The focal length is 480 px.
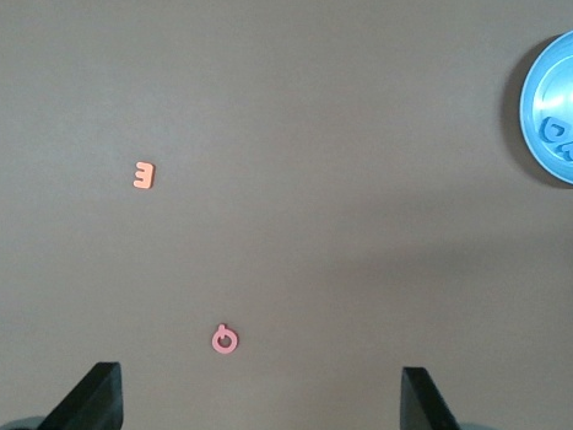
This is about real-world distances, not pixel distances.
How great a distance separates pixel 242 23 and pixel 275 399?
0.490m

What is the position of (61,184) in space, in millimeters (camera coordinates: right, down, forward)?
(-285, -38, 604)

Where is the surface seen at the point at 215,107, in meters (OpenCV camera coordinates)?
(-0.089, -0.135, 0.597)

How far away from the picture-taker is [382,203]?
24.17 inches

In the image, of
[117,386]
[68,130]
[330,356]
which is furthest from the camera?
[330,356]

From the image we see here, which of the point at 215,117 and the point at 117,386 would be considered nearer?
the point at 117,386

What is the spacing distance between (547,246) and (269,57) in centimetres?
44.0

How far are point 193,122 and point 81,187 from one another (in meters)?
0.165

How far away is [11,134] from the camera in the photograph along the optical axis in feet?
1.956

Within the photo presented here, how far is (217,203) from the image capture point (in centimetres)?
61.1

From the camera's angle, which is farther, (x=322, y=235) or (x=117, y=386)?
(x=322, y=235)

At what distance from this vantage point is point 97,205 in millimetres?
608

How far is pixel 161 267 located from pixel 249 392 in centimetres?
20.5

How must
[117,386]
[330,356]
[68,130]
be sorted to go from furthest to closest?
1. [330,356]
2. [68,130]
3. [117,386]

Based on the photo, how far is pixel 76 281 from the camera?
24.38 inches

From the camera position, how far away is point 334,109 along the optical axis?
0.600 m

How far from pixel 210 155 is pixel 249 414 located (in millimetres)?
350

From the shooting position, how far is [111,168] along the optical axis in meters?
0.603

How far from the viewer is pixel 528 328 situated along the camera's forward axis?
0.637 meters

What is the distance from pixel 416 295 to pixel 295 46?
0.358m

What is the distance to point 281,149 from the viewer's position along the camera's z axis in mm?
604

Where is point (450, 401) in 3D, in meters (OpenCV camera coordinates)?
(0.224, 0.253, 0.646)

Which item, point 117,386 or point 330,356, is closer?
point 117,386
